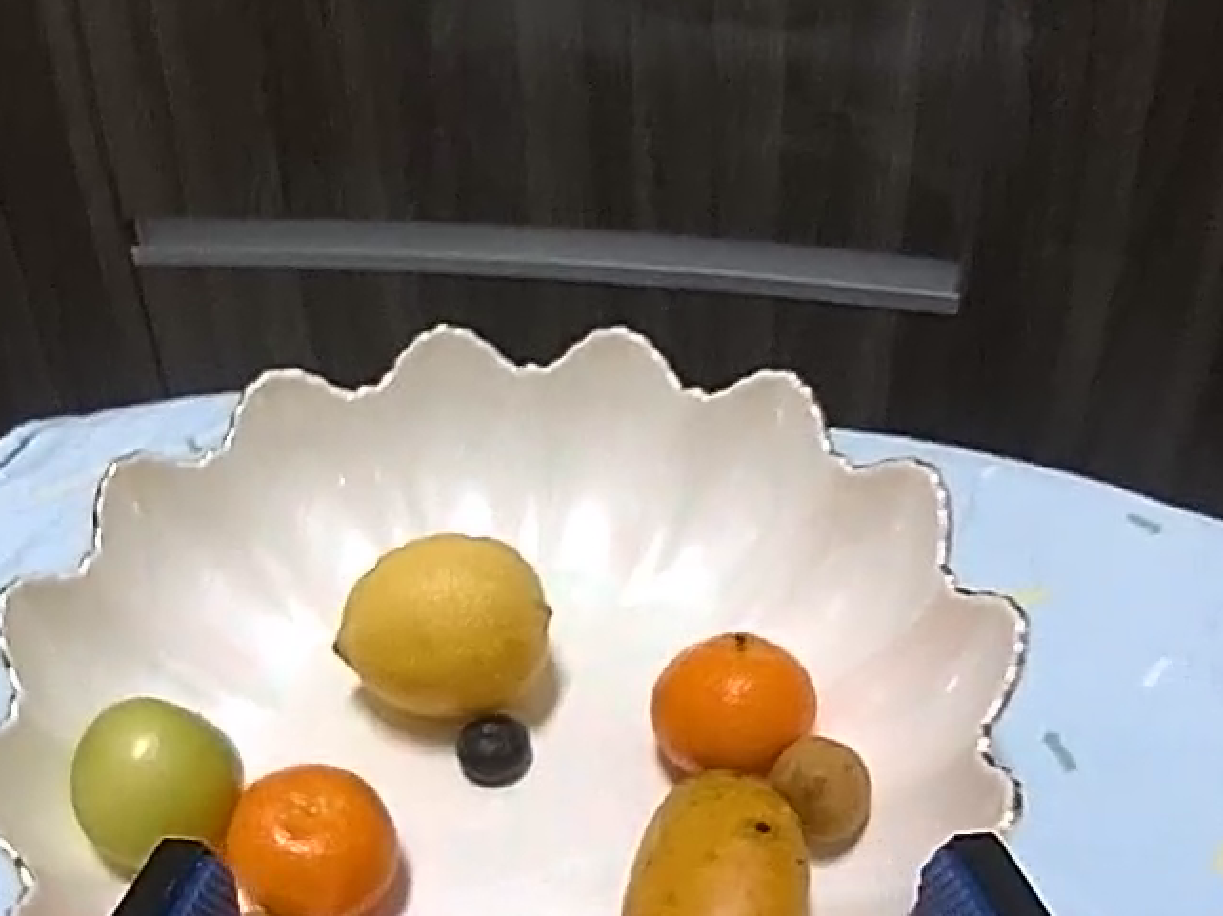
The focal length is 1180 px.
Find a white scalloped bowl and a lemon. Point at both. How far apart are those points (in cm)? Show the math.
White scalloped bowl: pixel (669, 513), depth ≈ 39.3 cm
Lemon: pixel (446, 616), depth ≈ 32.6 cm
Gap across the image ≈ 7.3 cm
Depth gap = 39.3 − 32.6 = 6.7 cm
Straight-line distance = √(gap across the image² + depth gap²) = √(7.3² + 6.7²) = 9.9 cm
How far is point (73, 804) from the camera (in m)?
0.288
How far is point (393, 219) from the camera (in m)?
0.752
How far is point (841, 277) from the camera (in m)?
0.707
